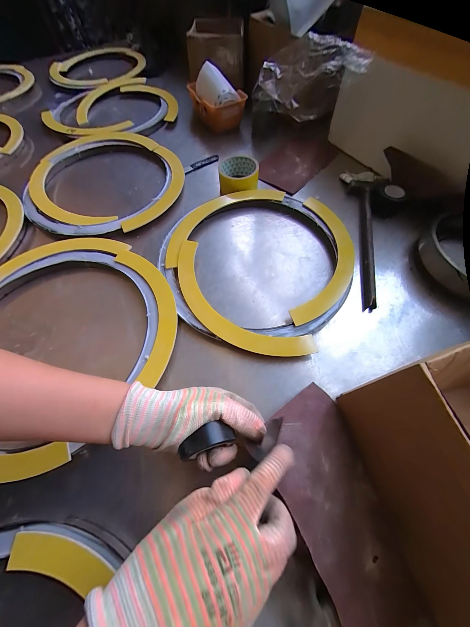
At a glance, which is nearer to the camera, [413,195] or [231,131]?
[413,195]

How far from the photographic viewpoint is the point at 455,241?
16.49 inches

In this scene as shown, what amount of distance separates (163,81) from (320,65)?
1.836 feet

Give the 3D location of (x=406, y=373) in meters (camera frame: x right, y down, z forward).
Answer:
(0.132, 0.046, 0.175)

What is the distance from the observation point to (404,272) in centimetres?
40.5

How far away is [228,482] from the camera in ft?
0.67

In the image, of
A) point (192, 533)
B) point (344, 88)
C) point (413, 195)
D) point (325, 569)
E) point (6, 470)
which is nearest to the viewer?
point (192, 533)

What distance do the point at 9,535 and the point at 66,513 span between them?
48mm

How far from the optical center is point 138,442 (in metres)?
0.22

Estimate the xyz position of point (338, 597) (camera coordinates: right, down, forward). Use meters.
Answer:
(0.092, 0.251, 0.201)

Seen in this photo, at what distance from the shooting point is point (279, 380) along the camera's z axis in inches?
12.84

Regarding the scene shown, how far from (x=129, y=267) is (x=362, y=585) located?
492 millimetres

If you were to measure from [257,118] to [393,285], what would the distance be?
500mm

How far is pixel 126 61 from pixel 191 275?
99.6 cm

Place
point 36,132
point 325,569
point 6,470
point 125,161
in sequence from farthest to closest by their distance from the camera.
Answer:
point 36,132
point 125,161
point 6,470
point 325,569

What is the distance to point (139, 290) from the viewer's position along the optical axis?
1.264 ft

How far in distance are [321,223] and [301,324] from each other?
223 mm

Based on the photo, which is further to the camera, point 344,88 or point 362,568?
point 344,88

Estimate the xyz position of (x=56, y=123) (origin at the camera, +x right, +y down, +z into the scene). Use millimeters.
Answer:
(-486, -517, 620)

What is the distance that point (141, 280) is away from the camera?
387 mm

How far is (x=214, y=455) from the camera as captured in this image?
0.760 ft

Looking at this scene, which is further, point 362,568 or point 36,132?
point 36,132

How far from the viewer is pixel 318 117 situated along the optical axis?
1.800ft
